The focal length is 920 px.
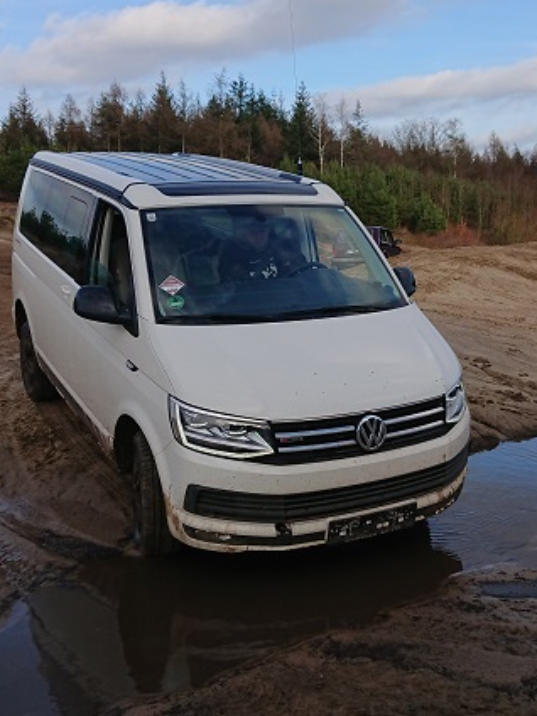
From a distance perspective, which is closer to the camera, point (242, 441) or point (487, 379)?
point (242, 441)

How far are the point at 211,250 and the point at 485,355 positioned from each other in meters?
6.06

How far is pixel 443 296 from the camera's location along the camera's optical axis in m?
15.3

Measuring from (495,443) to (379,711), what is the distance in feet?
14.5

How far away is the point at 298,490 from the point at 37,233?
4462mm

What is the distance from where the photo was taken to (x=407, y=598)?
4765 mm

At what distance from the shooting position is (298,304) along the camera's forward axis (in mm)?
5472

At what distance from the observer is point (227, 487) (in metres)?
4.61

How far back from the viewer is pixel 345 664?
13.4 feet

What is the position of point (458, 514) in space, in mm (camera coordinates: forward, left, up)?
(6032, -1246, -1022)

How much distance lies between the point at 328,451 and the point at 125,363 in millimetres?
1443

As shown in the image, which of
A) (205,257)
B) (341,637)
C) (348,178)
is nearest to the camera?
(341,637)

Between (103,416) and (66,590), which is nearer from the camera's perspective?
(66,590)

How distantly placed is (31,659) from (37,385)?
14.5 ft

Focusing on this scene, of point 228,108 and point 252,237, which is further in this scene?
point 228,108

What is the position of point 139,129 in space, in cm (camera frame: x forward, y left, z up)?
(5041, 714, 1266)

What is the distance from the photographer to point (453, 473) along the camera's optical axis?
5.17m

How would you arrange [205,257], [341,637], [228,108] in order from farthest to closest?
[228,108]
[205,257]
[341,637]

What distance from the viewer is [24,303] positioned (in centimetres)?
856

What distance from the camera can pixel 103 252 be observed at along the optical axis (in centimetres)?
614

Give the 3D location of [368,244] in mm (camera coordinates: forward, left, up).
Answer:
(6355, -702, 797)

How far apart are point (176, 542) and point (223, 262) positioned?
67.2 inches

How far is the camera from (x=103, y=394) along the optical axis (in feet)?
19.1
